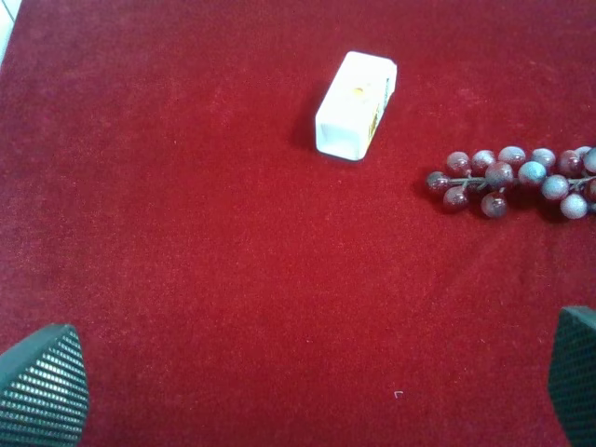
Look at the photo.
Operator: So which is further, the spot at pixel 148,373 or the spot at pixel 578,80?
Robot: The spot at pixel 578,80.
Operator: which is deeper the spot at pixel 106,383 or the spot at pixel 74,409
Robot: The spot at pixel 106,383.
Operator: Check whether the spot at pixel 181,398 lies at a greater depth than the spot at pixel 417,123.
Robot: No.
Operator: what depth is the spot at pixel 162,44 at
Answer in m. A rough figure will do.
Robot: 0.55 m.
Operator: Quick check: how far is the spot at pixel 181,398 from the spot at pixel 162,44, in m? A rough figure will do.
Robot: 0.34 m.
